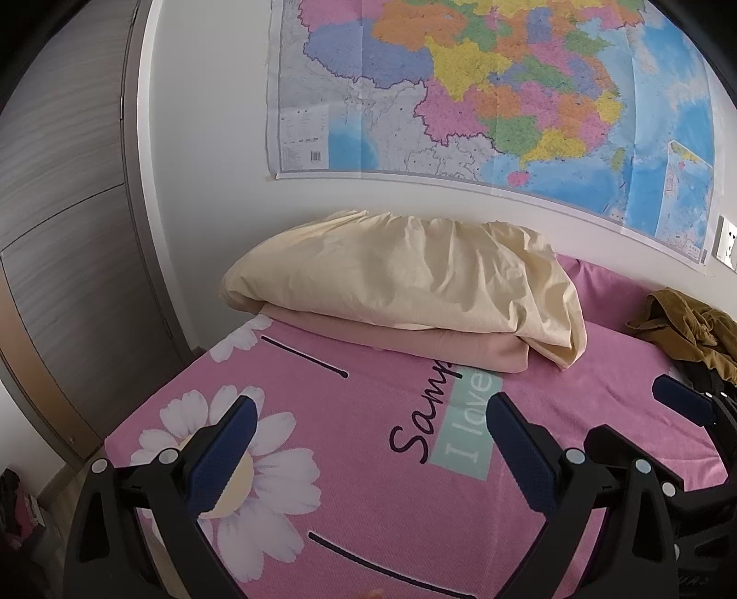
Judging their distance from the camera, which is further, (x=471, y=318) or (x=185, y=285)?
(x=185, y=285)

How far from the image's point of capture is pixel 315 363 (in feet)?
0.907

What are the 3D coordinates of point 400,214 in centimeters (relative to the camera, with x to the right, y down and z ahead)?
(5.6, -17.8, 49.6)

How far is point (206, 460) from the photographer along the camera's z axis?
0.206 ft

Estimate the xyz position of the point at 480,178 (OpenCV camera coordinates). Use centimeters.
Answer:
(18.2, -21.9, 40.1)

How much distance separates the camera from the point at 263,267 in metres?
0.328

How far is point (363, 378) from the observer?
263mm

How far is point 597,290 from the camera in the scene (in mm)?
368

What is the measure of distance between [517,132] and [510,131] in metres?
0.011

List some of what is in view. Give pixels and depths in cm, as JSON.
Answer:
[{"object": "pink bedspread", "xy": [368, 460], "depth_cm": 19.2}, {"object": "big coloured map", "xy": [483, 92], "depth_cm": 31.0}]

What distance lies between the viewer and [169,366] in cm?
113.8

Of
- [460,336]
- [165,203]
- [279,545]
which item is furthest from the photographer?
[165,203]

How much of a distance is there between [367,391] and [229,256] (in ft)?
2.357

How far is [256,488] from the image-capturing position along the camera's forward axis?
0.543ft

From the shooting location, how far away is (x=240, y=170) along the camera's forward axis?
0.569m

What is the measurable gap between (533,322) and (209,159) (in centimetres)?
79.7

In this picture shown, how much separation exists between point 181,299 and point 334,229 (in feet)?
3.680

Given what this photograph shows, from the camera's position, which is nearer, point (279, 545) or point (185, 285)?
point (279, 545)
